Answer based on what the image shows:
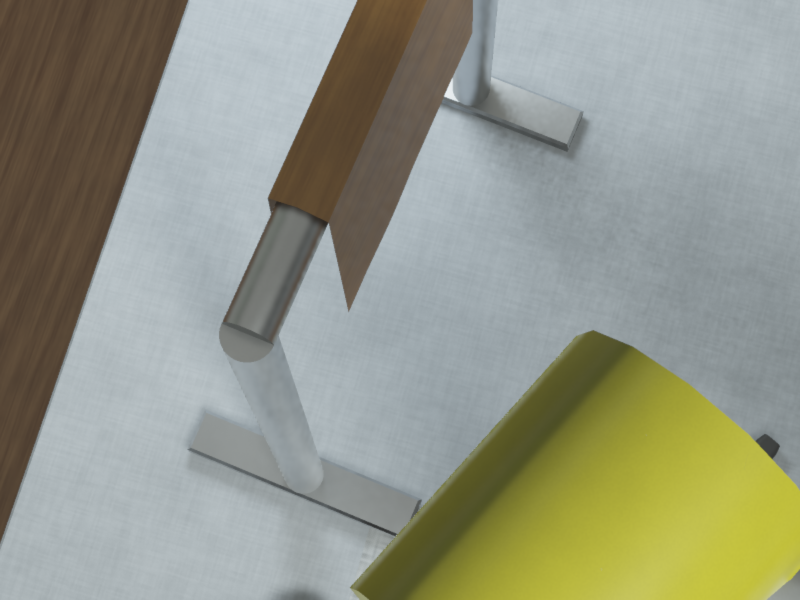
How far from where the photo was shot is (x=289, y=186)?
88.4cm

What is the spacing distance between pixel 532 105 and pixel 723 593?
82.7cm

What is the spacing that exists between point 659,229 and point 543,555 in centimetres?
82.0

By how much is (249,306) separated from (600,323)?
49.9cm

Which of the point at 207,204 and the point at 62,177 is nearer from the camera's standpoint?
the point at 207,204

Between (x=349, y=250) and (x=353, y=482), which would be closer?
(x=349, y=250)

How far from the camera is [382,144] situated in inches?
37.07

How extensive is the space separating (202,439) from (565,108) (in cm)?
34.5

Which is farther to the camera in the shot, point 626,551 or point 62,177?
point 62,177

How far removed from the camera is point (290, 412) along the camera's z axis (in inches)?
40.29

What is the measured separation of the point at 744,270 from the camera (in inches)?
52.53

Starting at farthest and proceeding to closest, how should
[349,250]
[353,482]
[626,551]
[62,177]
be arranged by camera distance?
1. [62,177]
2. [353,482]
3. [349,250]
4. [626,551]

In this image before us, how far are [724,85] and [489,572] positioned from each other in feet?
2.879

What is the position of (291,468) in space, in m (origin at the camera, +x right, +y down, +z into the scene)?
(-0.067, 0.104, 1.183)

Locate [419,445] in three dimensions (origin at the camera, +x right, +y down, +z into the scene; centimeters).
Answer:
(1.3, 9.9, 130.7)

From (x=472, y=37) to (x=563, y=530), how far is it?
0.722 m

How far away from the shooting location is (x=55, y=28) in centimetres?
230.9

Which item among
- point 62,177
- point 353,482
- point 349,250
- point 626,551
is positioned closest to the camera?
point 626,551

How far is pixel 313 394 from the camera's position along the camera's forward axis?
51.84 inches

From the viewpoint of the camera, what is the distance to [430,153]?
135.8 cm

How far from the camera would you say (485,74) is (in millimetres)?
1301

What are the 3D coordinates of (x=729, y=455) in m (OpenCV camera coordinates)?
(0.095, 0.045, 0.550)

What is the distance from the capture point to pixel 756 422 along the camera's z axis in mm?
1308
